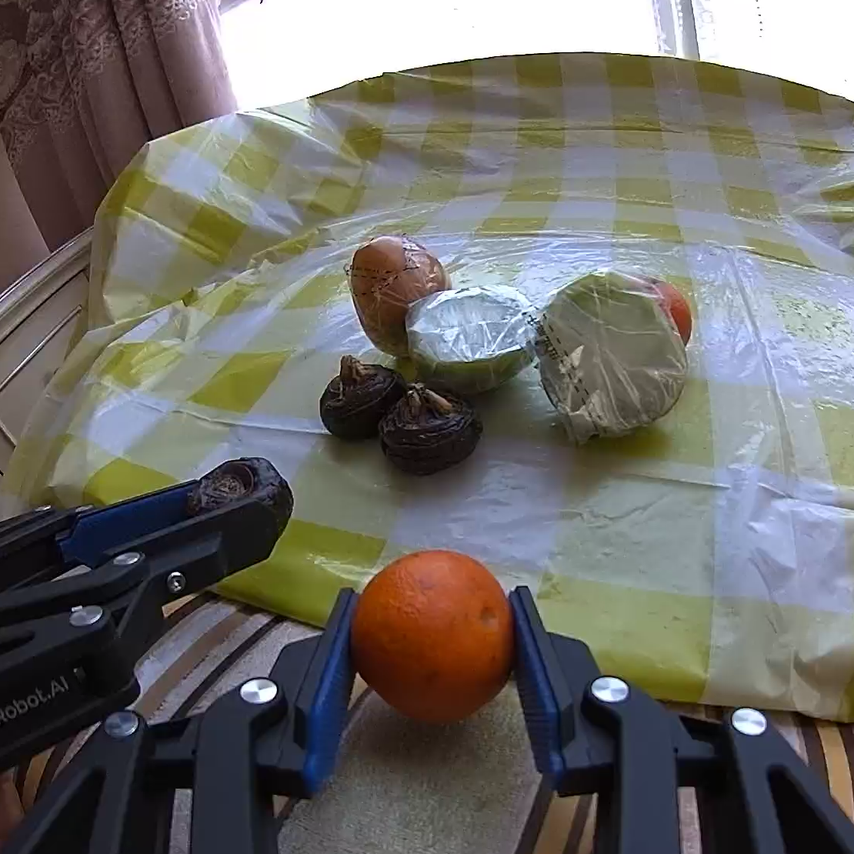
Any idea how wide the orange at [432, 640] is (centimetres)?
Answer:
In reality, the orange at [432, 640] is 4 cm wide.
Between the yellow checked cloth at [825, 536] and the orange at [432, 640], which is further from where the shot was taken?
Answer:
Comparing how far the orange at [432, 640] and the yellow checked cloth at [825, 536] are from the camera, the farther is the yellow checked cloth.
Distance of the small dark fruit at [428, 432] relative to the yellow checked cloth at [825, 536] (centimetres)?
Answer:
Going straight from the yellow checked cloth at [825, 536] to the small dark fruit at [428, 432] covers 15 cm.
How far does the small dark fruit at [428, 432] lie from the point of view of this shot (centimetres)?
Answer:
In this image, the depth of the small dark fruit at [428, 432] is roughly 17 cm.
